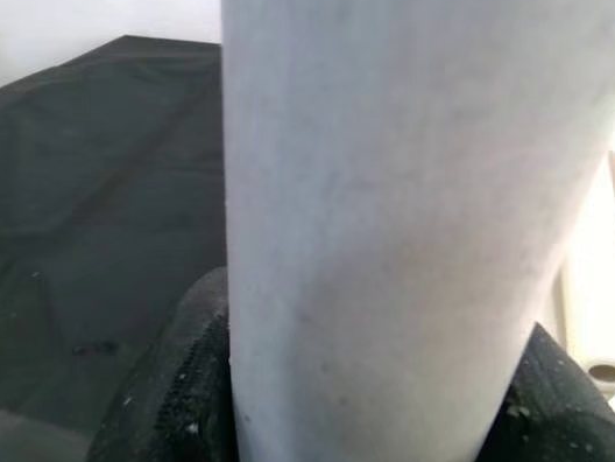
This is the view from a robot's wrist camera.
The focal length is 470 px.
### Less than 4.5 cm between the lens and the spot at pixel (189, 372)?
no

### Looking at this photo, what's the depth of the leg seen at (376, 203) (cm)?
Maybe 5.0 cm.

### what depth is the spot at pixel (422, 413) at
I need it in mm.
Somewhere near 56 mm.

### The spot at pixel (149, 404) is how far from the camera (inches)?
Estimated at 2.4 in.

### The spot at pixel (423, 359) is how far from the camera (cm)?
Its depth is about 5.3 cm.

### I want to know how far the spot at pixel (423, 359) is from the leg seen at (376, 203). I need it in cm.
I'd say 1.9 cm.

